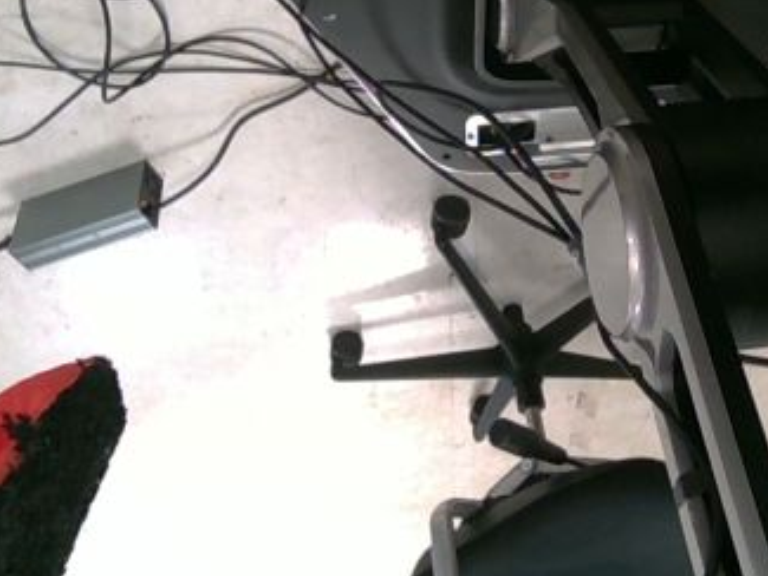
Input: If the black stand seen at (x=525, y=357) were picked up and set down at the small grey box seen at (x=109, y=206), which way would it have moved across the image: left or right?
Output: Left
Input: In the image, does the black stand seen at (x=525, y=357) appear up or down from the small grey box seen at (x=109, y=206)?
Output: Down
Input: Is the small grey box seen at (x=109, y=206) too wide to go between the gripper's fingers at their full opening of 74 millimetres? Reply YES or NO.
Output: YES
